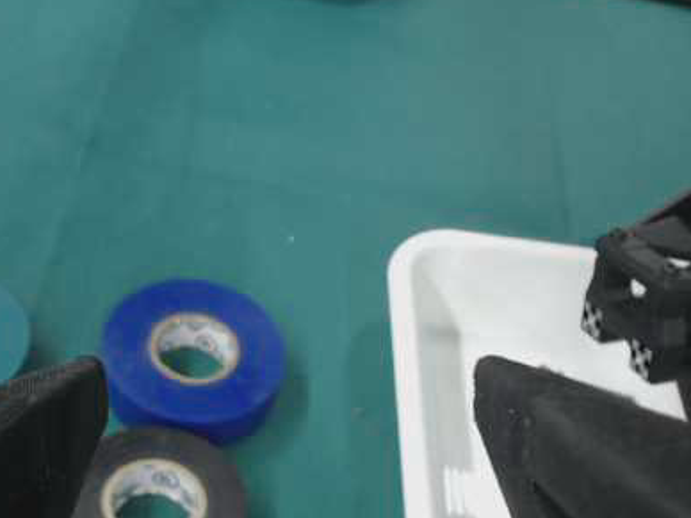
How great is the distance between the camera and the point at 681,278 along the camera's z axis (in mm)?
361

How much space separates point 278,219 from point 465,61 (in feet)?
0.591

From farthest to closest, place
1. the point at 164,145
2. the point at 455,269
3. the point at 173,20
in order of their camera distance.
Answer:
the point at 173,20, the point at 164,145, the point at 455,269

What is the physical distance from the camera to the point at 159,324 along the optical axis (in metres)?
0.455

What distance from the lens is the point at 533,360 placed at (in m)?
0.510

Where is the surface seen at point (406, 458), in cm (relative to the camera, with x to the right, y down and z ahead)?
(2.2, 7.1, 41.1)

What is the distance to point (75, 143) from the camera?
21.30 inches

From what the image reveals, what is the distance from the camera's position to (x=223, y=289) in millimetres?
475

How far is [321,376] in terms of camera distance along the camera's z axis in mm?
475

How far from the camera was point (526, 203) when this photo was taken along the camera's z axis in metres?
0.580

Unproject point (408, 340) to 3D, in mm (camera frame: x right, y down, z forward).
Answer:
(24, 32, 448)

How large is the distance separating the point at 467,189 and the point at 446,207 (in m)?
0.020

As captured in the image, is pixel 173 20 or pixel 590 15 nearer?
pixel 173 20

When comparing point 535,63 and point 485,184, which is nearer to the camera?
point 485,184

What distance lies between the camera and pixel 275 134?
575 mm

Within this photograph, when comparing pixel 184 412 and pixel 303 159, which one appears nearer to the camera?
pixel 184 412

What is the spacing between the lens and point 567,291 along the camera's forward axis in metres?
0.505

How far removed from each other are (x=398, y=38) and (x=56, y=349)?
0.293 meters

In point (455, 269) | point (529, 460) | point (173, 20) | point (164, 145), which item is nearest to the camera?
point (529, 460)

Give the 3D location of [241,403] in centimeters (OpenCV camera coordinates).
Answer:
(-3.9, 5.4, 43.4)

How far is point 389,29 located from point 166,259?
0.228 meters

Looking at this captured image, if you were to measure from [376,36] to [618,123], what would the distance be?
0.465 feet

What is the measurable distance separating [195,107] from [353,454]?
0.212m
